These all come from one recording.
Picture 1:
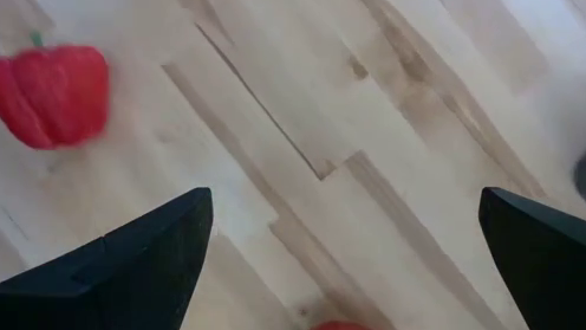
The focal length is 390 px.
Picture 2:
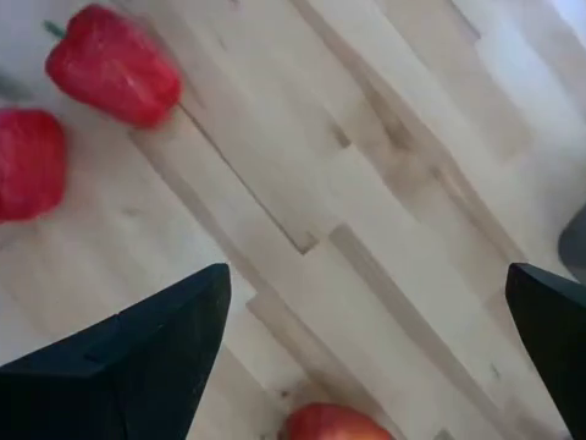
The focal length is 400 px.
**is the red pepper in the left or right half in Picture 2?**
left

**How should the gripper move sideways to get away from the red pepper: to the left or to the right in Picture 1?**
right

